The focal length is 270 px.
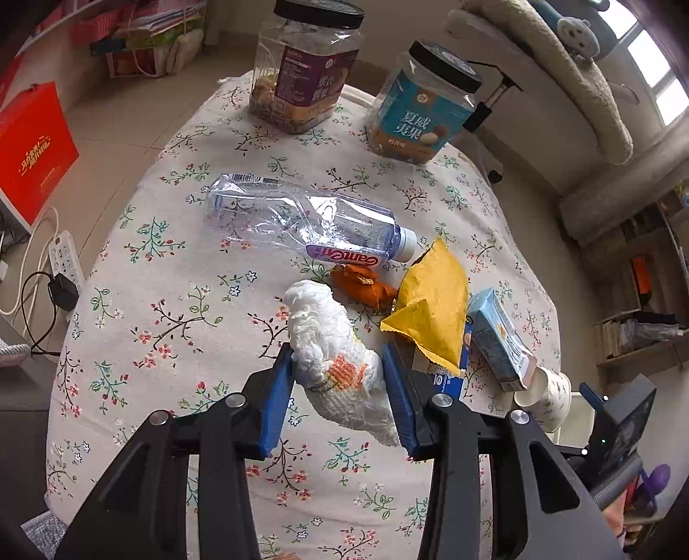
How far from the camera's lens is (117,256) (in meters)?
0.170

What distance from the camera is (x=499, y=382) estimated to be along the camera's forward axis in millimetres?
250

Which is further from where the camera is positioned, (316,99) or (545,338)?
(545,338)

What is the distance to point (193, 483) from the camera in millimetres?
134

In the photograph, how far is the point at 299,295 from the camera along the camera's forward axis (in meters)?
0.112

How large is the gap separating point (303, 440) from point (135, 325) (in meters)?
0.159

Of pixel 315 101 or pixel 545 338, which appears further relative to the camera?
pixel 545 338

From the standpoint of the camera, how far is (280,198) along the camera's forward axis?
192 millimetres

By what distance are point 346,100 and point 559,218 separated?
1.520 metres

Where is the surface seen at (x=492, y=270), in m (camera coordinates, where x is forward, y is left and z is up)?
(0.315, -0.206, 0.020)

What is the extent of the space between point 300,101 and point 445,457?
1.018 feet

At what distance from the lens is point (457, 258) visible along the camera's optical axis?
297 millimetres

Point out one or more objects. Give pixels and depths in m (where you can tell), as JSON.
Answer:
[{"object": "red box", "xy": [30, 151]}, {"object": "yellow wrapper", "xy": [435, 302], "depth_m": 0.207}, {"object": "power strip", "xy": [65, 259]}, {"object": "crumpled white paper towel", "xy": [327, 328], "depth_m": 0.106}, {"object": "floral tablecloth", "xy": [172, 259], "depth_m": 0.190}, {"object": "crushed clear bottle", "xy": [302, 220]}]

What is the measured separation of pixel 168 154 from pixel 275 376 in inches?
10.81

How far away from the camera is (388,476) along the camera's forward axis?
183 millimetres

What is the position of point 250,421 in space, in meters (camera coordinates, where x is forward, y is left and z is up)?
(0.070, 0.027, -0.041)

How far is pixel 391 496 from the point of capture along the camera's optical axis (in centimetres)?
17.6
